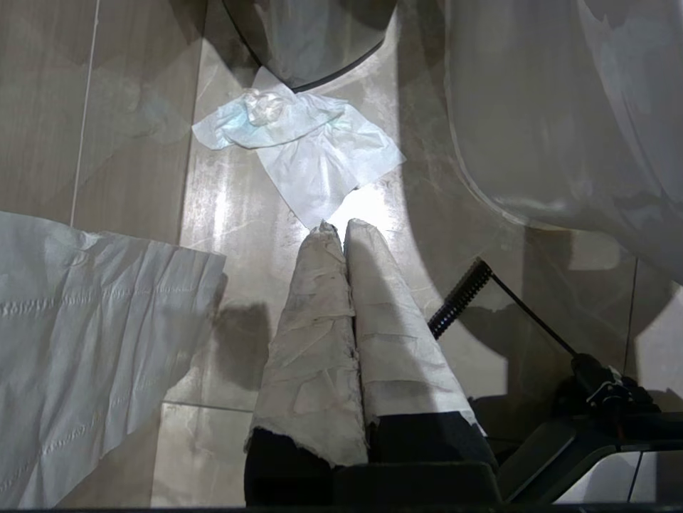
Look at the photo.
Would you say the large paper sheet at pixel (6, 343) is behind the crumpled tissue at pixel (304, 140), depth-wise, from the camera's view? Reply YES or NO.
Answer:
NO
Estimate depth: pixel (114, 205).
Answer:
Around 40.1 cm.
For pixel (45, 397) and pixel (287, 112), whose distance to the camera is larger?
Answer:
Probably pixel (287, 112).
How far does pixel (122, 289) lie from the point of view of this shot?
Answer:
18.3 cm, roughly.
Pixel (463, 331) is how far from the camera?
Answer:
I'd estimate 63.0 cm.
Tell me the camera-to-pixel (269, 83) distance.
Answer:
Estimated at 59.4 cm.
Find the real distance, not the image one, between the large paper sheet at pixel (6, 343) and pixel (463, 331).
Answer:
Straight line: 58.1 cm.
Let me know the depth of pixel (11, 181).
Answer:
I'd say 26.3 cm.
